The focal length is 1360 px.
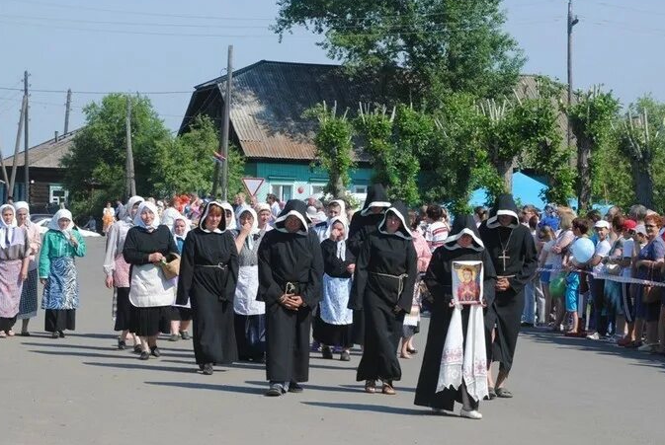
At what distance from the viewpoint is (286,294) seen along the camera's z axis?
12832mm

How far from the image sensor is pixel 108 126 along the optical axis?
246 ft

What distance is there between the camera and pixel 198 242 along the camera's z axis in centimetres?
1442

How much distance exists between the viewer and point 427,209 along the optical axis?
1837 centimetres

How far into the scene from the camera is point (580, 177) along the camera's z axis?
38.1 meters

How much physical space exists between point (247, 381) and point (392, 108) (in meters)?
54.0

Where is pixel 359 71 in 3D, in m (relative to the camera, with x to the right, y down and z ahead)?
(1.32, -7.50, 67.62)

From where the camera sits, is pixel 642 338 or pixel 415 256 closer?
pixel 415 256

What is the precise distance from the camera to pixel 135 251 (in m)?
15.5

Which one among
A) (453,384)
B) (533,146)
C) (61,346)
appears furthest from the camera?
(533,146)

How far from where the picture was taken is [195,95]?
75.8 meters

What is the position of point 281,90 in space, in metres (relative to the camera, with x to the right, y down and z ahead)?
(-2.69, -6.92, 71.17)

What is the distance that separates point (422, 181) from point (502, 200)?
44214mm

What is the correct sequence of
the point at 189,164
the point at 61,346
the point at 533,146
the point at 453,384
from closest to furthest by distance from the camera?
1. the point at 453,384
2. the point at 61,346
3. the point at 533,146
4. the point at 189,164

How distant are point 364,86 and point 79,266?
36.5 m

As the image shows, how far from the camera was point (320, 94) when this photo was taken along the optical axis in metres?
71.6

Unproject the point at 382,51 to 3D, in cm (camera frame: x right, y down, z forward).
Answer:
(246, -834, 6652)

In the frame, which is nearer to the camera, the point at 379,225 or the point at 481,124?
the point at 379,225

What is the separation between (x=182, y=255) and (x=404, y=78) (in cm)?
5415

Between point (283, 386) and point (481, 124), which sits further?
point (481, 124)

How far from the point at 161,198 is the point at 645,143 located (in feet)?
105

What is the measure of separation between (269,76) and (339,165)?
1969 centimetres

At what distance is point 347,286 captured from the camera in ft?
52.9
